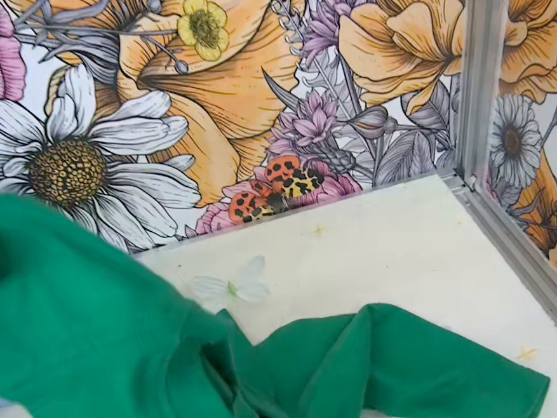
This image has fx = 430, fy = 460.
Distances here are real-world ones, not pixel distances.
dist the spot at pixel (312, 188) to the spot at pixel (299, 182)?

2.6 cm

dist the spot at pixel (86, 85) to the spot at pixel (337, 230)?

35.3 cm

dist the spot at pixel (458, 262) to the spot at pixel (293, 171)?

27.6 cm

Which is further off, the spot at pixel (299, 182) or the spot at pixel (115, 47)?

The spot at pixel (299, 182)

please estimate depth for the spot at pixel (337, 230)

59.6 cm

Need to know the nearer one: the spot at pixel (312, 188) or the spot at pixel (458, 262).

The spot at pixel (458, 262)

Figure out whether the spot at pixel (293, 171) or the spot at pixel (86, 85) is nearer the camera.

The spot at pixel (86, 85)

